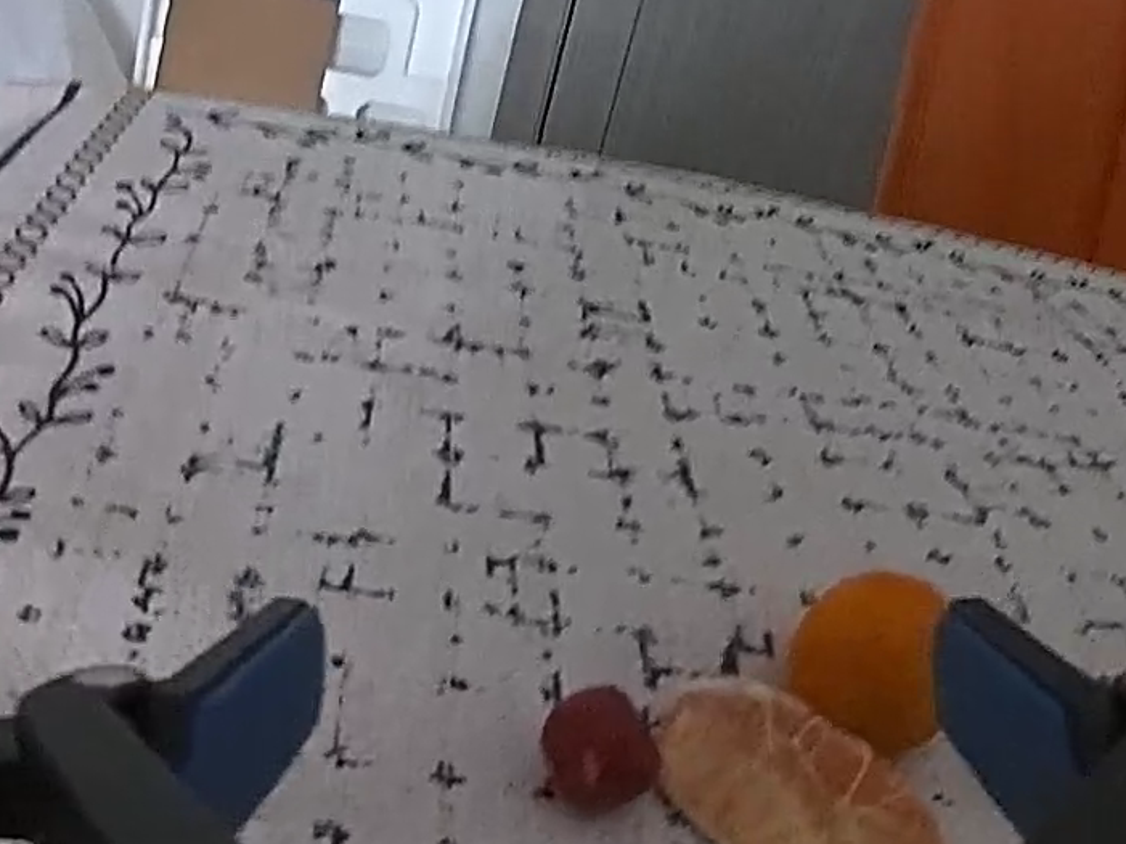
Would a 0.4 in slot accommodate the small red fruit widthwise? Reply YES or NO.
NO

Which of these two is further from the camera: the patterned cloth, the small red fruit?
patterned cloth

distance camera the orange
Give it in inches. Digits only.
9.7

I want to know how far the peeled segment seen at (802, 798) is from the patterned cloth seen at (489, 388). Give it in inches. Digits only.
6.5

